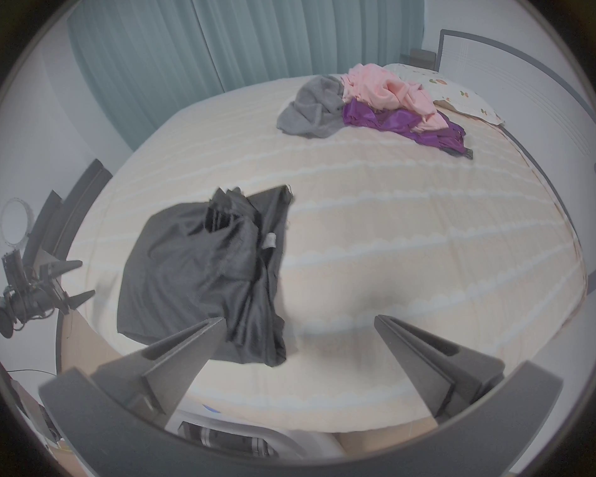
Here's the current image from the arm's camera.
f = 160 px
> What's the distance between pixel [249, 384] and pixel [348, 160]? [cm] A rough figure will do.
34 cm
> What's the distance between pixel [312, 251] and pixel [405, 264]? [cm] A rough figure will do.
11 cm
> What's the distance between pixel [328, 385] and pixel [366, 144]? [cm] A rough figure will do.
38 cm
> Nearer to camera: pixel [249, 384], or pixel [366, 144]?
pixel [249, 384]
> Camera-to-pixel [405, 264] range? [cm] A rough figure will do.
17 cm
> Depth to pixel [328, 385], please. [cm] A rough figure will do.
12 cm
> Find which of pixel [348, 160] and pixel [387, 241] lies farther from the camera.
pixel [348, 160]
